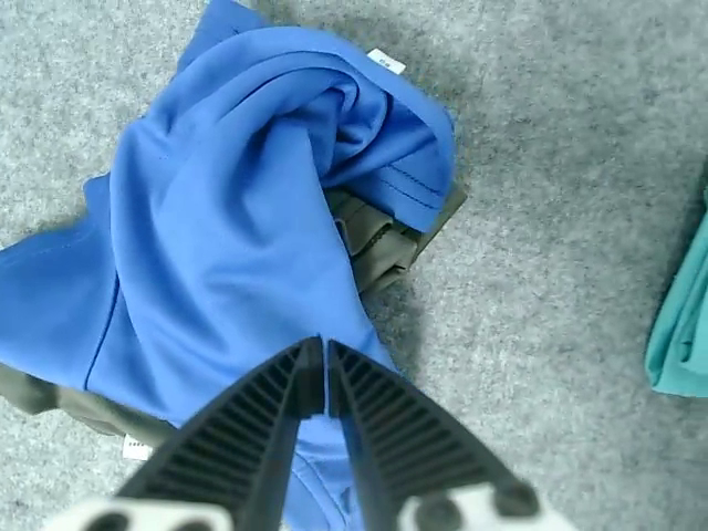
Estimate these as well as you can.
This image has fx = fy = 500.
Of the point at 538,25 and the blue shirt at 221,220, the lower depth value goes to the blue shirt at 221,220.
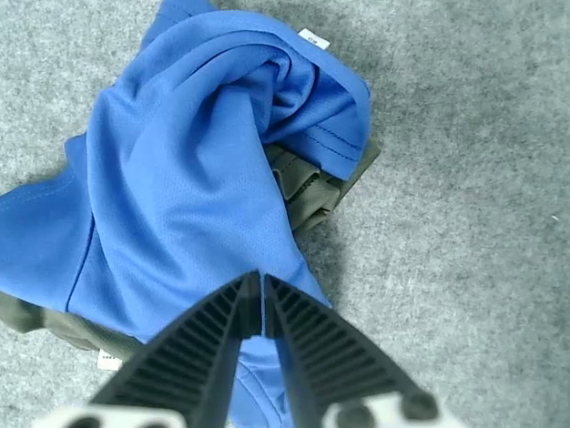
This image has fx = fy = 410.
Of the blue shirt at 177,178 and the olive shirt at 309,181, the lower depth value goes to the blue shirt.
